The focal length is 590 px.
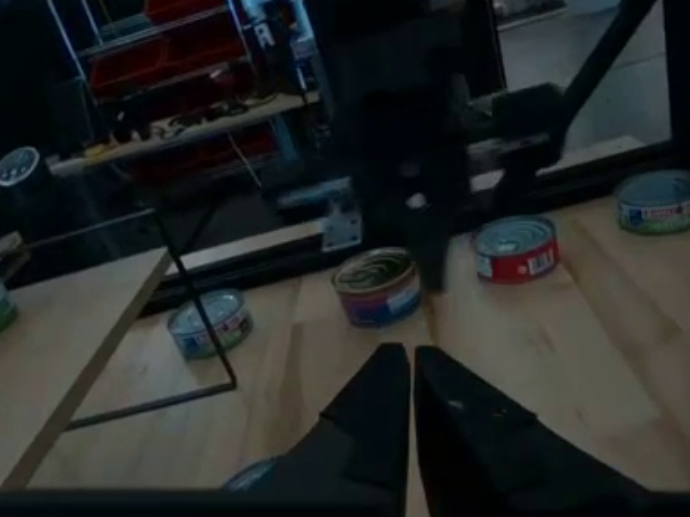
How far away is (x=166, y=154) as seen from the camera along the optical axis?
341.1 cm

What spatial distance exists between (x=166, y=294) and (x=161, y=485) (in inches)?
13.02

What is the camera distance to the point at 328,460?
0.207 ft

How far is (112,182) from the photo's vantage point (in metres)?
3.527

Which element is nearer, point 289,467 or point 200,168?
point 289,467

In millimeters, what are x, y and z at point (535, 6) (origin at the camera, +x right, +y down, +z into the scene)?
(1277, -1682, 3881)

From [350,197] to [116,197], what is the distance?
3469 millimetres

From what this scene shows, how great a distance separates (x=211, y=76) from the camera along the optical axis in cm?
294.1

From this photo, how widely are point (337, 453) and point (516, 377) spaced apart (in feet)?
1.305

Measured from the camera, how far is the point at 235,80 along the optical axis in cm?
293.8

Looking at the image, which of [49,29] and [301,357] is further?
[49,29]

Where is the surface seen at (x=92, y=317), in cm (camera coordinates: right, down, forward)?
(-16.8, 4.0, 39.3)

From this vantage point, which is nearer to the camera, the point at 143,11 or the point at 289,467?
the point at 289,467

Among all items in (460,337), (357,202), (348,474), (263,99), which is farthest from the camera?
(263,99)

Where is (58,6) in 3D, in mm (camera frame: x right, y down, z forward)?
(-1714, -1509, 3576)

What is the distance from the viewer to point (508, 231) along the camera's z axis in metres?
0.574

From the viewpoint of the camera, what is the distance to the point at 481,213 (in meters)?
0.673

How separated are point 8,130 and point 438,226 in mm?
3999

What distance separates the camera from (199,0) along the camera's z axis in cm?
352.2

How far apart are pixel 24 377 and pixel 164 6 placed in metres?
3.661

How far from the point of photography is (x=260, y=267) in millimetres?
730

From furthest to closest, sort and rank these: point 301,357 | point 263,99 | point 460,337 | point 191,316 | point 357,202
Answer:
point 263,99, point 191,316, point 301,357, point 460,337, point 357,202

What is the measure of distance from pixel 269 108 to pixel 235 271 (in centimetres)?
209.0
